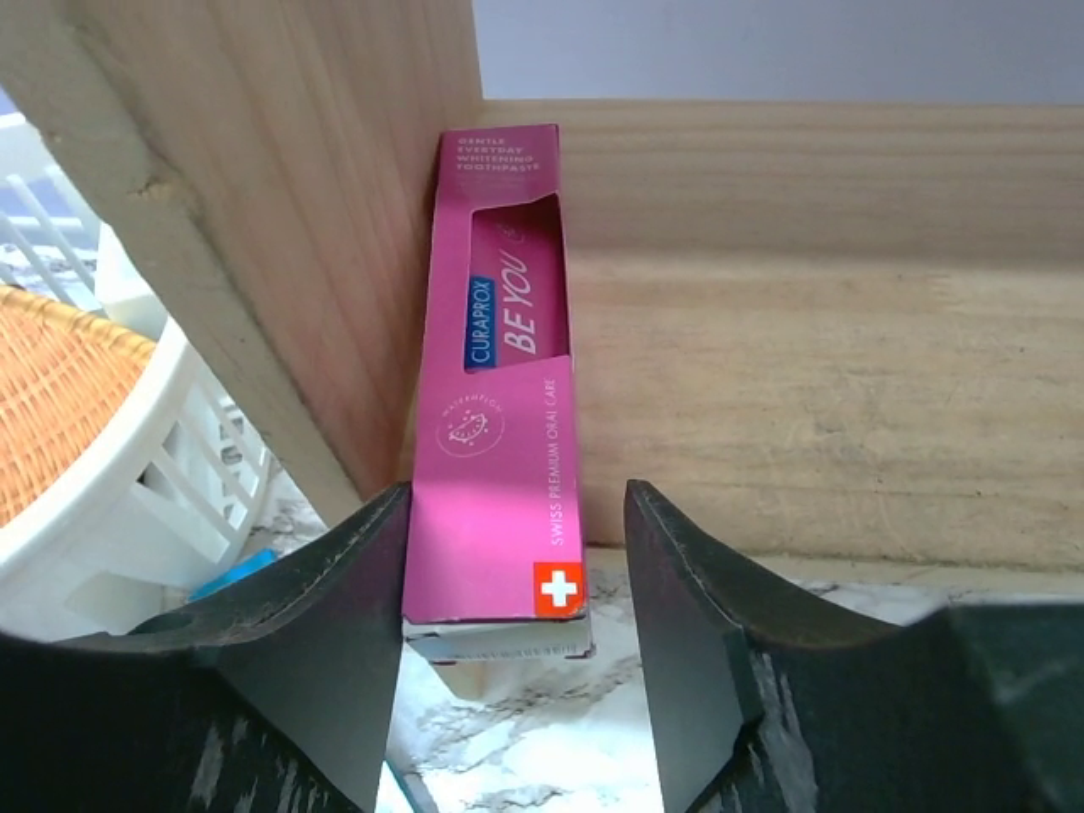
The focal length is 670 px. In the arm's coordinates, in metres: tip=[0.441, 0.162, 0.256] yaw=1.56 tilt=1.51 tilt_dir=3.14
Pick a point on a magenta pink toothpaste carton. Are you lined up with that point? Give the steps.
Magenta pink toothpaste carton: at (503, 490)
Going straight down, the gripper lands at: (519, 498)
Offset right in the picture ≈ -0.002 m
Offset up in the picture ≈ -0.005 m
Picture right, in the arm's axes = (cos(yaw), sin(yaw)) = (cos(1.56), sin(1.56)) = (0.011, 1.000)
Picture up, in the arm's axes = (-sin(yaw), cos(yaw)) = (-1.000, 0.011)
Move = offset right · picture right + offset up · picture up = -0.002 · (0.011, 1.000) + (-0.005) · (-1.000, 0.011) = (0.005, -0.002) m
Target = tip + move = (0.441, 0.162) + (0.005, -0.002) = (0.446, 0.160) m
Length of the move = √(0.005² + (-0.002)²) = 0.005 m
Lined up (within 0.02 m)? 0.005 < 0.02, so yes
